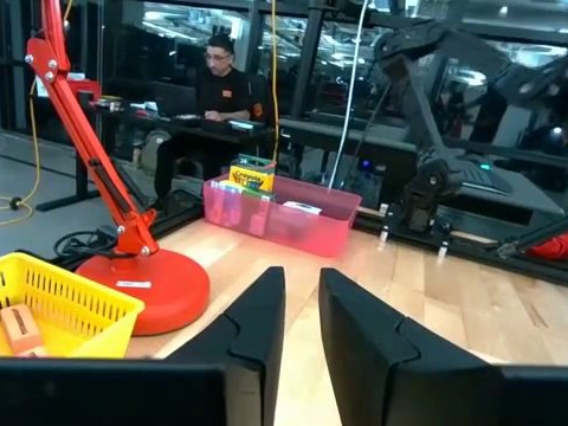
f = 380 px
The plain eraser at 19,326 lies to the gripper's left.
Right now, the yellow tray at 85,314 is 30 centimetres from the gripper tips.
Aligning the fingers with the plain eraser at 19,326, as seen in the wrist camera, takes a vertical move of 15 centimetres down.
The distance from the camera to the plain eraser at 19,326 is 33 centimetres.
